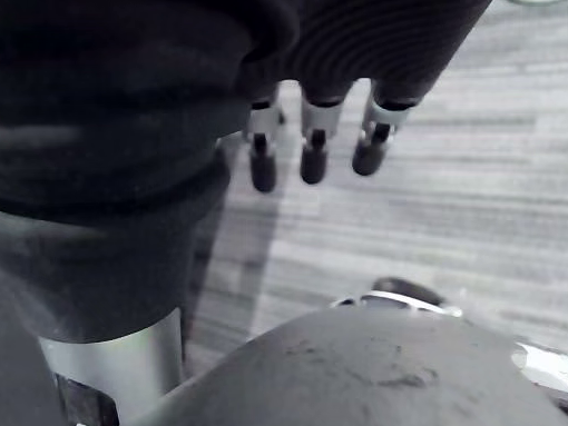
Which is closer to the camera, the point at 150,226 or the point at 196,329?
the point at 150,226

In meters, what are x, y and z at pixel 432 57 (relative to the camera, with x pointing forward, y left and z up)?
(0.087, -0.038, 0.040)

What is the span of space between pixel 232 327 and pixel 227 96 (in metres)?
0.655

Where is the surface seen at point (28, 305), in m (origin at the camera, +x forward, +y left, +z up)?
(0.067, 0.050, -0.018)

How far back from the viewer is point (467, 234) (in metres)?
0.520

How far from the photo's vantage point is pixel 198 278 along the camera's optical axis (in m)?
0.728

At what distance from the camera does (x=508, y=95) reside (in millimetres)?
537

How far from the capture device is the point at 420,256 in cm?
54.2

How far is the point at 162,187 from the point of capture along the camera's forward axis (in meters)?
0.064

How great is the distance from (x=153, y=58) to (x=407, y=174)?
1.912 ft

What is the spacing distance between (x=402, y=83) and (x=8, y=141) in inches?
3.71

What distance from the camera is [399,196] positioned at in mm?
579

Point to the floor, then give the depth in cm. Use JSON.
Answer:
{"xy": [522, 169], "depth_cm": 50.6}

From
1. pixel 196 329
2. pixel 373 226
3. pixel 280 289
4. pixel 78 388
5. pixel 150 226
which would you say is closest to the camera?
pixel 150 226

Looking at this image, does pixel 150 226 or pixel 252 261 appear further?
pixel 252 261

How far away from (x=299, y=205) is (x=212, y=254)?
0.221 metres

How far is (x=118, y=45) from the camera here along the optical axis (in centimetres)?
4.5

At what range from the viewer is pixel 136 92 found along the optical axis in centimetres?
5.1
